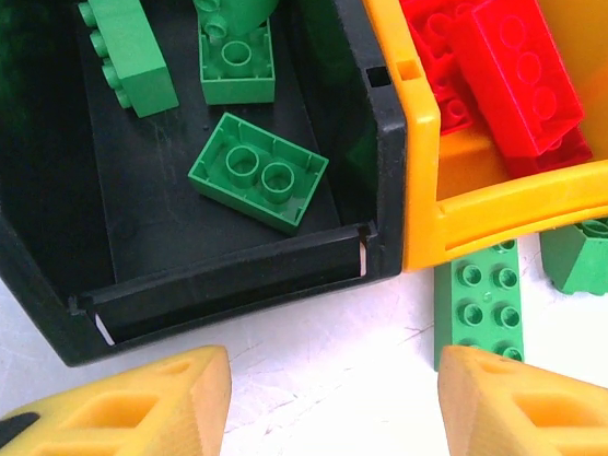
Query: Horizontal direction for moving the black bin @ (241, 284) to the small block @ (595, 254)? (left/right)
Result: right
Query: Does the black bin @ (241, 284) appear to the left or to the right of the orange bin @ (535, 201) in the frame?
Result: left
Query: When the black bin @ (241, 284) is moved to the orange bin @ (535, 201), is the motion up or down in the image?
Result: up
